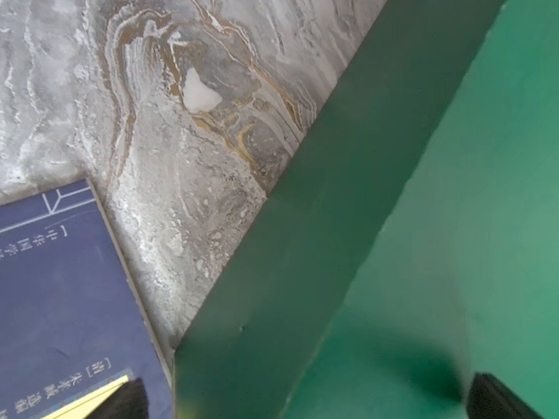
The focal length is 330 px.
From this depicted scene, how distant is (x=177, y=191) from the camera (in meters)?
0.18

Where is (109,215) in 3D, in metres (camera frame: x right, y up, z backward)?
(-0.083, -0.002, -0.174)

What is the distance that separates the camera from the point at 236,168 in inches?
7.47

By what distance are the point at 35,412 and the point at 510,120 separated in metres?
0.21

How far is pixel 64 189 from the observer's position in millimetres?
160

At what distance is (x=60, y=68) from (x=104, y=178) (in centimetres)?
5.0

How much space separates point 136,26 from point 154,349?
149 millimetres

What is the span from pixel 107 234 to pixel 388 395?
139 mm

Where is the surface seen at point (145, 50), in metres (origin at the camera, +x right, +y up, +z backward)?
(-0.066, 0.075, -0.172)

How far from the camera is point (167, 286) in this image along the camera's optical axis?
0.604 ft

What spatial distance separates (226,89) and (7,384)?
0.16 meters

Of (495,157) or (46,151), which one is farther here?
(46,151)

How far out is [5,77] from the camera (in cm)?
15.8

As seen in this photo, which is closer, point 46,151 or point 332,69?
point 46,151

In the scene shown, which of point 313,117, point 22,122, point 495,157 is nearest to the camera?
point 495,157

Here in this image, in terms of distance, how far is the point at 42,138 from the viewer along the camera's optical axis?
0.536 feet

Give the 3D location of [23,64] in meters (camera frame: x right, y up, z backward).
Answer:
(-0.113, 0.061, -0.159)

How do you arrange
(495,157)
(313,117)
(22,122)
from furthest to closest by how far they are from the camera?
1. (313,117)
2. (22,122)
3. (495,157)

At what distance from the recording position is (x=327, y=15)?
19.9cm

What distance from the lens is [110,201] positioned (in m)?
0.17

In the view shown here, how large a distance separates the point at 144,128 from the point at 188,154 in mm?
24

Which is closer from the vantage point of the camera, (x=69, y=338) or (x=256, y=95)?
(x=69, y=338)

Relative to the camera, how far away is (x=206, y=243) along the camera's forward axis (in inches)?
7.40
